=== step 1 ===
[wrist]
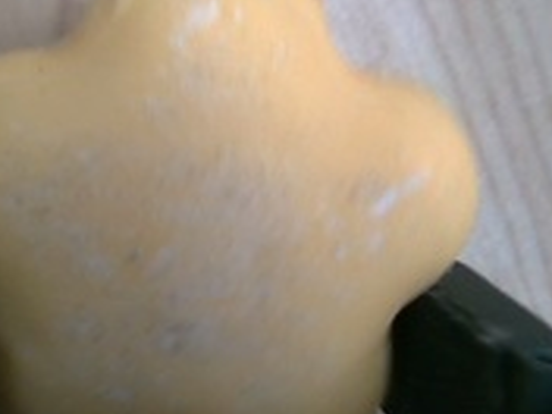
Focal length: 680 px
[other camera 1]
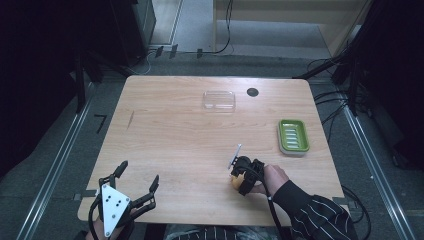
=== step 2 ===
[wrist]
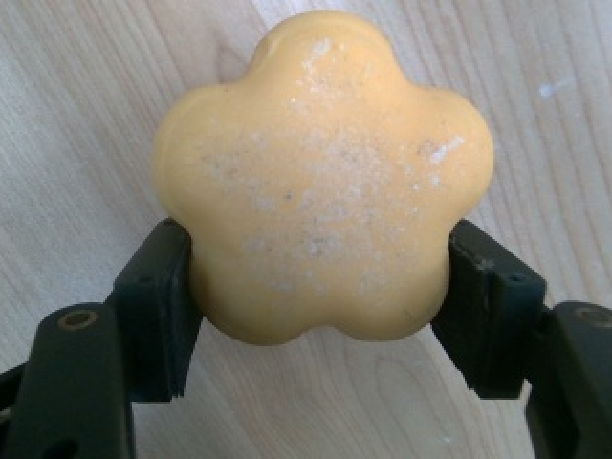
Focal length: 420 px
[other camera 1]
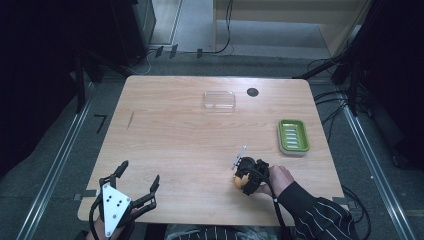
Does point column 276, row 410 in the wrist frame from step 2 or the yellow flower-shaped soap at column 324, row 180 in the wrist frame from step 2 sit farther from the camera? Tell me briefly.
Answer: Point column 276, row 410 in the wrist frame from step 2 lies farther out.
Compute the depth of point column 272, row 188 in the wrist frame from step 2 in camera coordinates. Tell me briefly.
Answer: Somewhere near 7.1 centimetres.
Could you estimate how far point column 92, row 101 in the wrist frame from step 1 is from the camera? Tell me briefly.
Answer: Somewhere near 6.9 centimetres.
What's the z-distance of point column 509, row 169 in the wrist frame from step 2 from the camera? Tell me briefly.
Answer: 12.1 centimetres.
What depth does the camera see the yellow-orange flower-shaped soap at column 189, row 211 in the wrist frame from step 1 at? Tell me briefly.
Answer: It's 7.1 centimetres away.
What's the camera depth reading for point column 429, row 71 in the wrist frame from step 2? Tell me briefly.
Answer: 11.3 centimetres.
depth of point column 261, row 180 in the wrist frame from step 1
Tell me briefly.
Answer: Looks like 7.3 centimetres.
